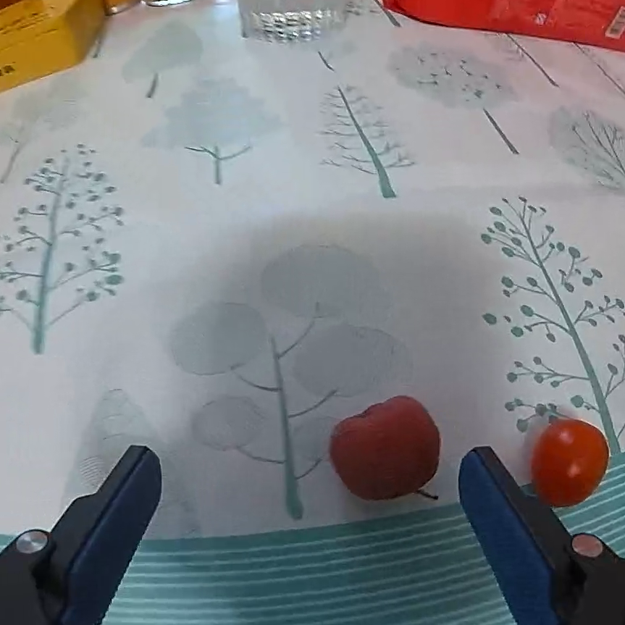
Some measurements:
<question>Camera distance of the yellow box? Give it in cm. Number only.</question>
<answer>23.1</answer>
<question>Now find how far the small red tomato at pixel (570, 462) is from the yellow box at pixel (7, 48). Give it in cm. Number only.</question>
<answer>42.4</answer>
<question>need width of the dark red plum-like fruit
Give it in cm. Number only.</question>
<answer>3.3</answer>
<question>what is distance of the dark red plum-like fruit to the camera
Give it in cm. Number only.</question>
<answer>11.9</answer>
